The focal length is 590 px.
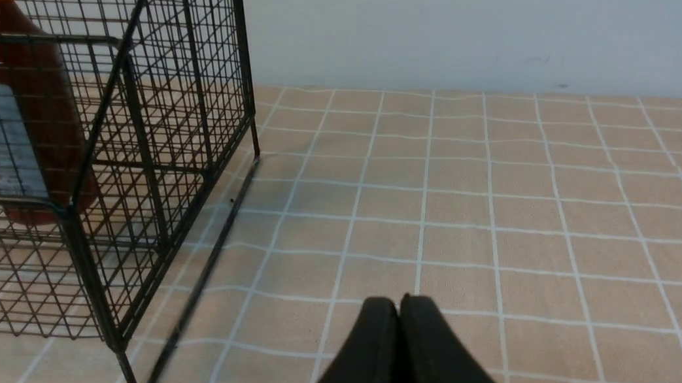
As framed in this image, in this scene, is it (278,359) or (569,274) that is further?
(569,274)

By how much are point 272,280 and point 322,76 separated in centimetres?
31.0

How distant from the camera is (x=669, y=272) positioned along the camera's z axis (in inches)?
13.78

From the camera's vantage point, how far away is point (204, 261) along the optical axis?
37.0cm

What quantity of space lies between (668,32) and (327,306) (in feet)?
1.381

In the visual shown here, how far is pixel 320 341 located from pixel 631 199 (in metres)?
0.249

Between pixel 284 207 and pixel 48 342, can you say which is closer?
pixel 48 342

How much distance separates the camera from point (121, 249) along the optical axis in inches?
14.96

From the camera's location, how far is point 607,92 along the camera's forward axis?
22.49 inches

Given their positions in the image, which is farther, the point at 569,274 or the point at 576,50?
the point at 576,50

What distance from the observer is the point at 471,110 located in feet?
1.719

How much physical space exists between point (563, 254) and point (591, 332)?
6.4 cm

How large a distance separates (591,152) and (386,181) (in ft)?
0.557

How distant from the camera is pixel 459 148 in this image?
18.65 inches

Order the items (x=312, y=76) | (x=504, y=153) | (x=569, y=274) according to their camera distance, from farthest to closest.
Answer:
(x=312, y=76) → (x=504, y=153) → (x=569, y=274)

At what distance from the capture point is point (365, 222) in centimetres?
39.8

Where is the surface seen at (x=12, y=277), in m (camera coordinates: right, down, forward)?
(-0.189, 0.050, 0.358)

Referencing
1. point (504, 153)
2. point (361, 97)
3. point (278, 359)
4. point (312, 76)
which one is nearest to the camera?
point (278, 359)

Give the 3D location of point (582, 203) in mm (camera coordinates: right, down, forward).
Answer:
(170, 9, 409)

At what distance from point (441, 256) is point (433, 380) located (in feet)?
0.950

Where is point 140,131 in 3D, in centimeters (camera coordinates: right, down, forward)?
(-9.2, -2.8, 28.0)

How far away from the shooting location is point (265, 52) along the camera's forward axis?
0.608 m

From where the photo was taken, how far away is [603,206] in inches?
15.97
